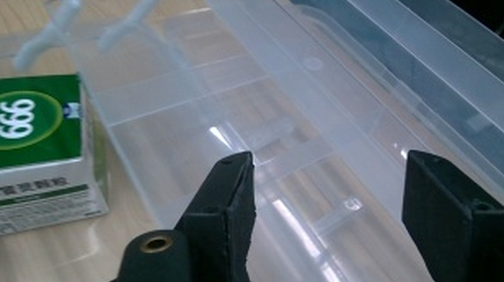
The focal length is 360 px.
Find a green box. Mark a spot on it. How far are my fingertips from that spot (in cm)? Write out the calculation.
Where the fingertips would meet: pixel (329, 173), depth ≈ 11.2 cm
Green box: pixel (31, 173), depth ≈ 22.6 cm
Forward = object depth − fingertip depth = 22.6 − 11.2 = 11.4 cm
Right of the fingertips ≈ -18.2 cm
Down from the fingertips ≈ 0.7 cm
Total distance = √(forward² + right² + down²) = √(11.4² + (-18.2)² + 0.7²) = 21.5 cm
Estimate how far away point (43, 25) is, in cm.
41.7
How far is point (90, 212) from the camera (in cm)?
28.3
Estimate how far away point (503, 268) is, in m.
0.069
